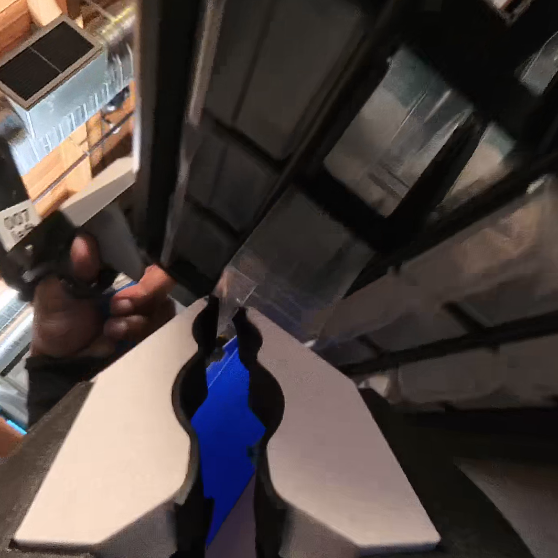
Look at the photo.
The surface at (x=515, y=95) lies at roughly 106 millimeters from the camera.
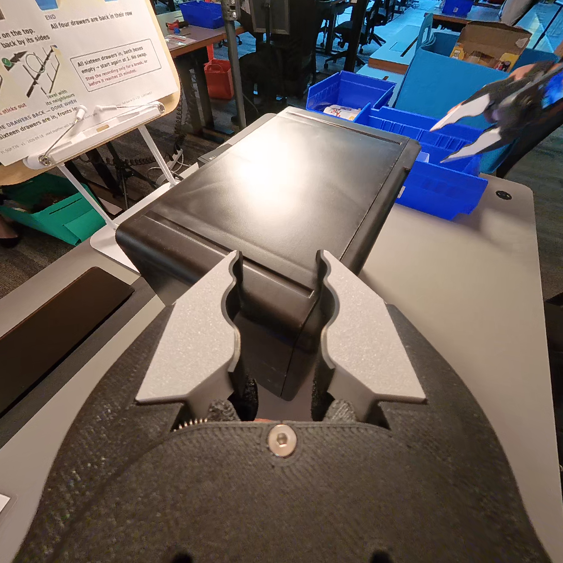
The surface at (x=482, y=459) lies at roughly 51 millimeters from the camera.
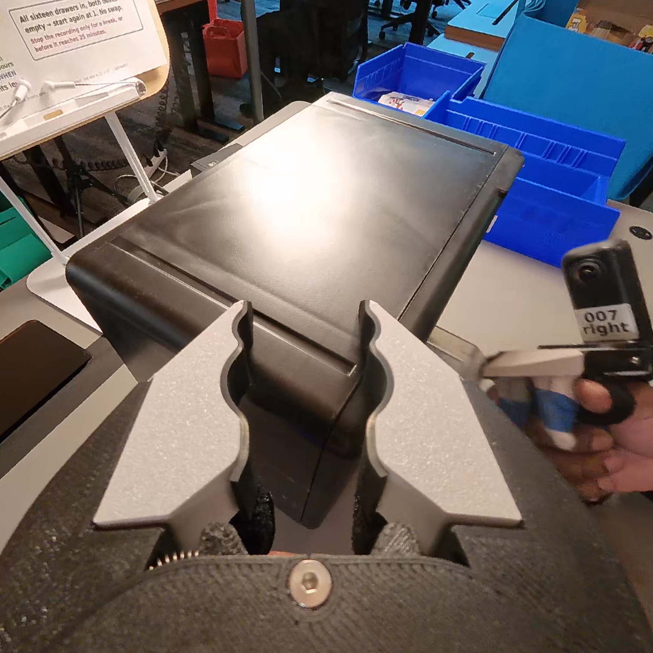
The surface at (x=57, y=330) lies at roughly 379 millimeters from the camera.
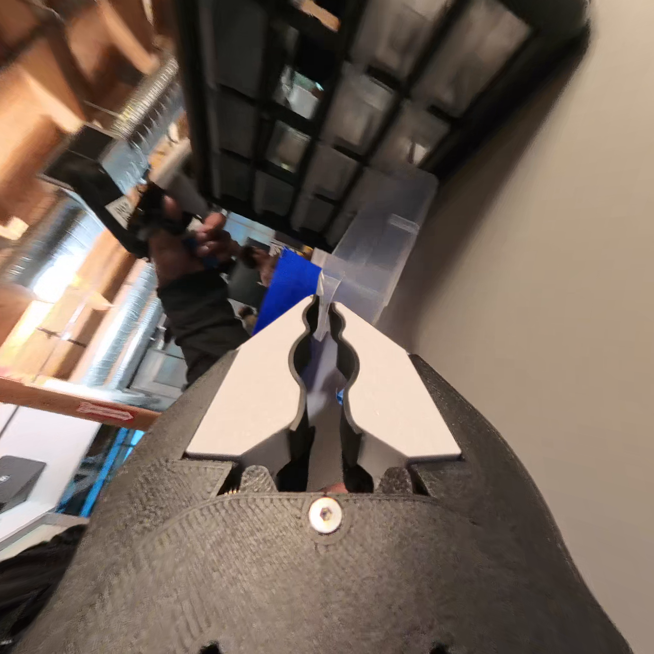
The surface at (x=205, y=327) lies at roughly 374 millimeters from the camera.
